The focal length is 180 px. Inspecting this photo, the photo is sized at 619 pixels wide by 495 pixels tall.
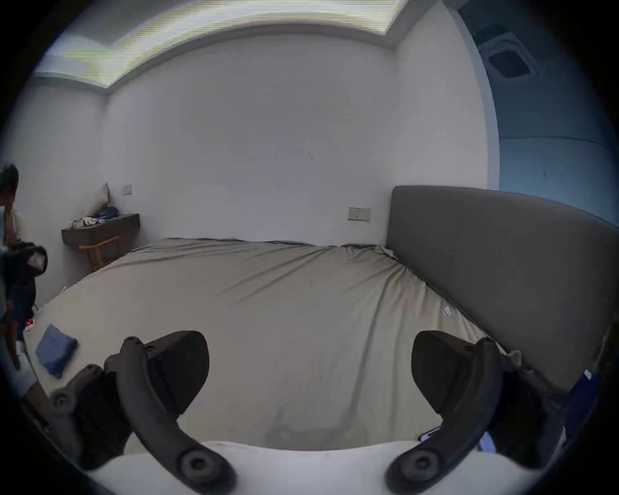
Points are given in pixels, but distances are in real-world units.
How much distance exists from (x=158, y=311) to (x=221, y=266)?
438 millimetres

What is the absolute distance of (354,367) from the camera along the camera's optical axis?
15.38 inches

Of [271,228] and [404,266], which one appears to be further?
[271,228]

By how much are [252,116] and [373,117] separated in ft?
2.972

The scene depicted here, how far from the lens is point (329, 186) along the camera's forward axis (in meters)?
1.278

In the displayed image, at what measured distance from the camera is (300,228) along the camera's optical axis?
1.366 m

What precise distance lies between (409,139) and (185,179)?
181.3cm

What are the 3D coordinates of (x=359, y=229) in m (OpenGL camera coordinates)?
(0.389, 0.143, -1.387)

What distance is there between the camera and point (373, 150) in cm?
119.5

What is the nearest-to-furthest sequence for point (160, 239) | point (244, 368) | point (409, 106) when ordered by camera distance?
point (244, 368)
point (409, 106)
point (160, 239)

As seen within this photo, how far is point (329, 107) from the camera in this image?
1.086 m

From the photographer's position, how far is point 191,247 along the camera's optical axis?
115.3 cm

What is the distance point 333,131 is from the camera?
115.0 cm

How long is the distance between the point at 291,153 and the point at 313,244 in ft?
2.288

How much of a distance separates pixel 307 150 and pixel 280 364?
126.9cm

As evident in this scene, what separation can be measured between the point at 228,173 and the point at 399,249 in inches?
52.90

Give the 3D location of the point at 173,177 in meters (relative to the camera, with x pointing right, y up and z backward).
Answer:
(-1.123, 0.581, -1.177)

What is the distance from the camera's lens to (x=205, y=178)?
1206mm

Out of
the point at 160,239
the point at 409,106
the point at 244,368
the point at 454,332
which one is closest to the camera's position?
the point at 244,368

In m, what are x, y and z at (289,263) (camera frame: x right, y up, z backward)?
(-0.110, -0.085, -1.022)

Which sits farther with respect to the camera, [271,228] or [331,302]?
[271,228]

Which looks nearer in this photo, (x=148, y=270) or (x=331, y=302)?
(x=331, y=302)

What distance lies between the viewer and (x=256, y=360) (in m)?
0.396
